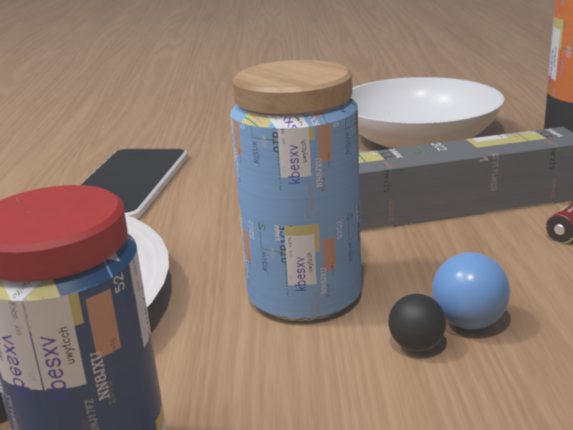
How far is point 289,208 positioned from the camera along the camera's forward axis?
39.9 cm

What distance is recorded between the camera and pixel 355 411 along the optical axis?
1.179 feet

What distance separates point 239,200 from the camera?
1.395 ft

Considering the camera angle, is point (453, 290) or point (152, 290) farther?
point (152, 290)

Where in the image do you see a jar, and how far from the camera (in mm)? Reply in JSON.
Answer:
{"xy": [298, 186], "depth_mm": 393}

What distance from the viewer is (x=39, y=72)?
3.558 ft

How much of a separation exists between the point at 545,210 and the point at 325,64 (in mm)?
234

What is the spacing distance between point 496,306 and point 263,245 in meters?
0.131

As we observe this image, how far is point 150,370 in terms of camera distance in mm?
306

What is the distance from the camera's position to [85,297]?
10.50 inches

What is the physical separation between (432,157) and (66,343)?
33.9cm

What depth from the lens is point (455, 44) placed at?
1.089 meters

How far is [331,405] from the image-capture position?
365 millimetres

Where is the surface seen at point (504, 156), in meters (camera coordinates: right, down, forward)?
(0.159, -0.043, 0.538)

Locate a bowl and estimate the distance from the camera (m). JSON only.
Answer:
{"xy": [424, 107], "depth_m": 0.759}

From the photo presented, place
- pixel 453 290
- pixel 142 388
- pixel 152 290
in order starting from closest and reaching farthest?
pixel 142 388
pixel 453 290
pixel 152 290

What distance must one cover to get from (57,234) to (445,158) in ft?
1.116

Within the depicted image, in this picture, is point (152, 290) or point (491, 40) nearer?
point (152, 290)

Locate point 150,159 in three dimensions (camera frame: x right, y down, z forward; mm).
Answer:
(-127, -52, 684)
